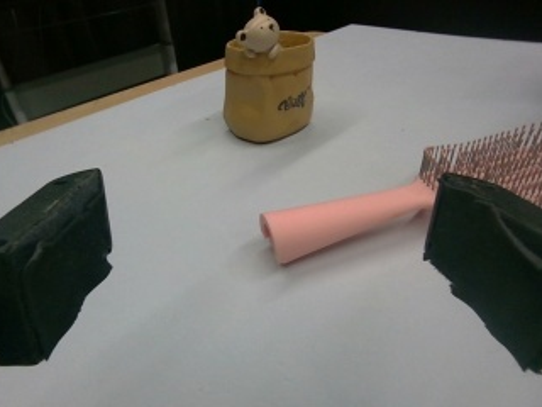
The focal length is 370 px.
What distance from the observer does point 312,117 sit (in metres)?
0.374

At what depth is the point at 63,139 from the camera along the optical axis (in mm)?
356

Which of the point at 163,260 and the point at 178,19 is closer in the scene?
the point at 163,260

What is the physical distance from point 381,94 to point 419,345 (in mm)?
315

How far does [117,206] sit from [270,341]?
156mm

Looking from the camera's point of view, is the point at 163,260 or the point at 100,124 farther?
the point at 100,124

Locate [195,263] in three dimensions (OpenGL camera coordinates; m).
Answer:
(-0.044, -0.035, -0.213)

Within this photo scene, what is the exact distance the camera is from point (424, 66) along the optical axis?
48.6cm

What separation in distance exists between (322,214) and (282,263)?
0.036m

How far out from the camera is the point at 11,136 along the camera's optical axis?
1.337 ft

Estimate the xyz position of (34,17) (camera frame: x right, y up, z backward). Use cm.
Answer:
(-97.5, 76.7, -143.5)

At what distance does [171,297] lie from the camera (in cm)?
19.3

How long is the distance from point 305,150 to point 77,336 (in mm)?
223

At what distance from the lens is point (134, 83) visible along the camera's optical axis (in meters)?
1.762

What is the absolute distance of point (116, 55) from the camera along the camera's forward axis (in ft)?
5.579

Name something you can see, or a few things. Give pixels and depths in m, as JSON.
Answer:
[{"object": "brush handle", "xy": [344, 223], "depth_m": 0.211}]

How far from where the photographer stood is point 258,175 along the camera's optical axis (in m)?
0.289

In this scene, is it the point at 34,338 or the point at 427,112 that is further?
the point at 427,112
